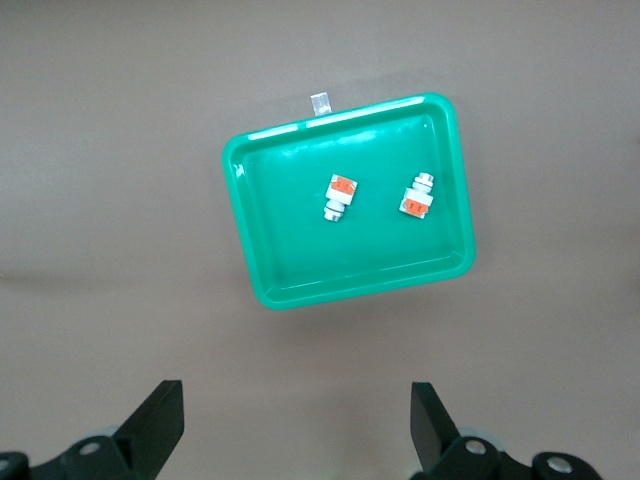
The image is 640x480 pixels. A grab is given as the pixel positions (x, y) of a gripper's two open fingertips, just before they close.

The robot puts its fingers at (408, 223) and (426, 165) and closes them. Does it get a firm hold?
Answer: Yes

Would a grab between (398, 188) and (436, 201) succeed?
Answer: Yes

